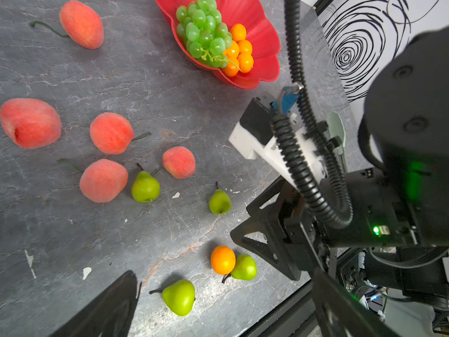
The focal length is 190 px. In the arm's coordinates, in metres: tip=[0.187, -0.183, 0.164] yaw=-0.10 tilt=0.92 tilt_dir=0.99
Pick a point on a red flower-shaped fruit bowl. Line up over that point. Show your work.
Red flower-shaped fruit bowl: pixel (267, 35)
Going straight down, the gripper lands at: (154, 256)
Error right in the picture ≈ 0.171 m
Error up in the picture ≈ 0.389 m
Picture right, in the arm's axes = (cos(yaw), sin(yaw)) = (cos(-0.10), sin(-0.10)) = (0.995, -0.100)
Picture up, in the arm's axes = (-sin(yaw), cos(yaw)) = (0.100, 0.995)
Move = error right × picture right + error up × picture up = 0.171 × (0.995, -0.100) + 0.389 × (0.100, 0.995) = (0.209, 0.370) m
Goal = tip + move = (0.187, -0.183) + (0.209, 0.370) = (0.396, 0.187) m
Length of the move = √(0.209² + 0.370²) = 0.425 m
Already lined up (within 0.02 m)? 0.425 ≥ 0.02, so no
